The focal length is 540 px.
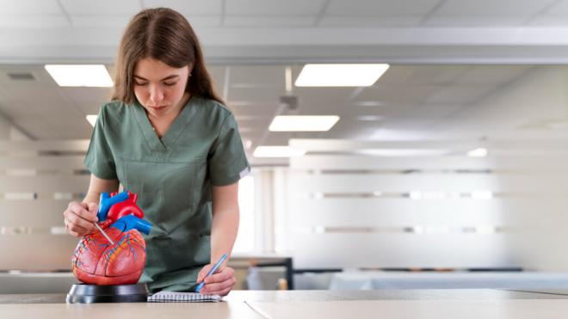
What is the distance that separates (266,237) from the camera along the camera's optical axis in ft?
32.2

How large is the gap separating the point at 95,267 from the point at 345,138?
3.79 m

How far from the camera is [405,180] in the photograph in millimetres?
4312

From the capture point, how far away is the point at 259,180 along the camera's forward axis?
967cm

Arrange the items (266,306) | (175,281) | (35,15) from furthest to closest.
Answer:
(35,15) > (175,281) > (266,306)

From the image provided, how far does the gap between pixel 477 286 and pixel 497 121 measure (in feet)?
5.27

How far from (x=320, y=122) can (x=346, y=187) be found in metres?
0.68

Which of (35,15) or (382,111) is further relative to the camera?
(382,111)

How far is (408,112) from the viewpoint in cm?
478

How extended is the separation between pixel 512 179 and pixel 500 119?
0.52 meters

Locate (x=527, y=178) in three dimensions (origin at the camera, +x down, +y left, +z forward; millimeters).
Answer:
(155, -1992, 4422)

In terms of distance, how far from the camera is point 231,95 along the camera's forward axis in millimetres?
4656

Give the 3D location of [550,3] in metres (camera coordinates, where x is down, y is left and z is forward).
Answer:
(-0.97, -1.65, 3.35)

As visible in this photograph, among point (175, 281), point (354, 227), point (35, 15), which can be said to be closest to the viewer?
point (175, 281)

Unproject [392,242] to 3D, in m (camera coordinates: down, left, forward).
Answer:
(0.65, -0.85, 4.22)

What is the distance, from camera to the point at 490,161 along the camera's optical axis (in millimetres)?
4457

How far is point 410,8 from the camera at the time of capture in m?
3.40

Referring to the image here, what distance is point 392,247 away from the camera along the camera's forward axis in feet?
13.8

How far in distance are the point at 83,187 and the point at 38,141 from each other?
53 centimetres

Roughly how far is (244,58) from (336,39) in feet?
2.11

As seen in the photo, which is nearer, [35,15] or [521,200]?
[35,15]

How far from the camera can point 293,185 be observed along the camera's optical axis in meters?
4.35
